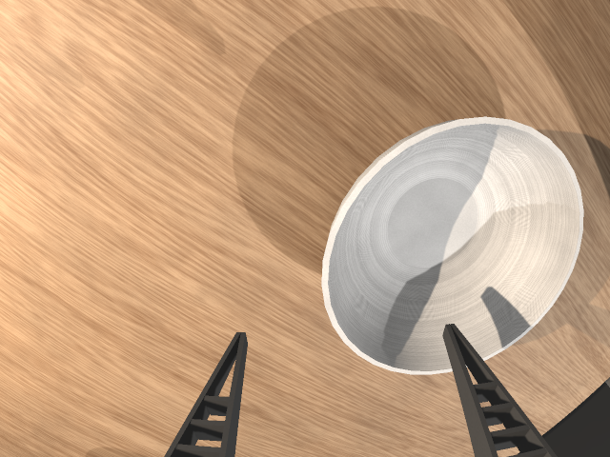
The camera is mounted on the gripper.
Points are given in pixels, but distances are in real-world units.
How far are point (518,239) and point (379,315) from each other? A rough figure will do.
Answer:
Point (379,315) lies at a distance from point (518,239) of about 4 inches.
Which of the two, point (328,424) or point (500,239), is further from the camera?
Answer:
Of the two, point (328,424) and point (500,239), the farther is point (328,424).
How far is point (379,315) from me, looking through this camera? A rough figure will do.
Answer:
Measured from the camera, point (379,315) is 9 inches away.
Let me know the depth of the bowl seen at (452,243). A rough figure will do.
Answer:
In camera coordinates, the bowl seen at (452,243) has a depth of 9 inches.
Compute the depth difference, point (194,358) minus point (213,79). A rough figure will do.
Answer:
The front-to-back separation from point (213,79) back to point (194,358) is 3 inches.
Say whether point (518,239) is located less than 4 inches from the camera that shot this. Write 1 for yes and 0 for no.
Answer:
0
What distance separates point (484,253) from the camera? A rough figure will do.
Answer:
Point (484,253) appears at a camera distance of 10 inches.
